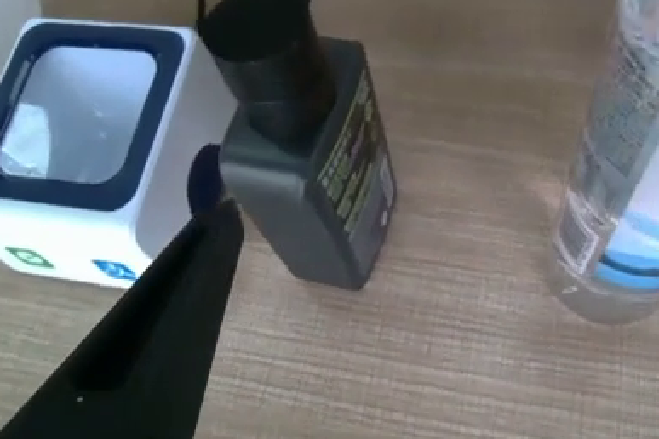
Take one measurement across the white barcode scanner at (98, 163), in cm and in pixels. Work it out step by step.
True size ~ 12.9 cm
Edge pixels: (48, 276), (159, 28)
Size in the image = sqrt((159 - 48)**2 + (276 - 28)**2) = 272 px
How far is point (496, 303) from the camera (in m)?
0.253
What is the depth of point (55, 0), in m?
0.350
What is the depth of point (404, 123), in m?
0.303
